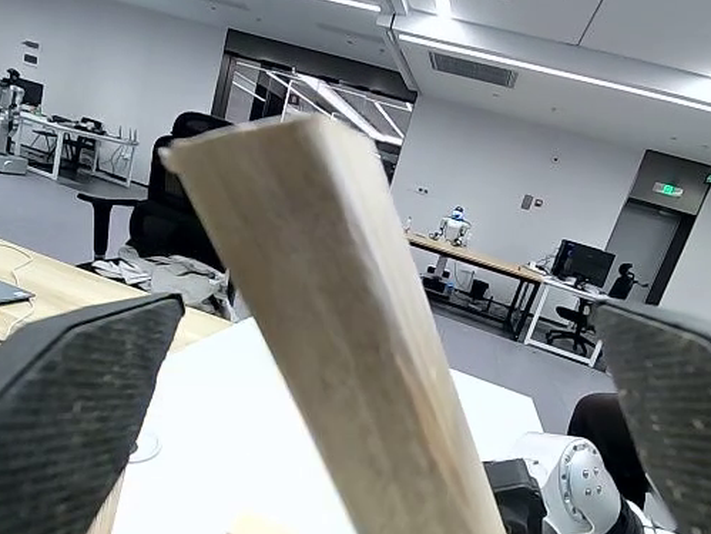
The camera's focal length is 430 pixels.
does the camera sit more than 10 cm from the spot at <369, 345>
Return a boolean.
False

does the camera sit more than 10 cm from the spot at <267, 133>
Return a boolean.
False

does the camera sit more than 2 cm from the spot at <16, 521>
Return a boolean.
True

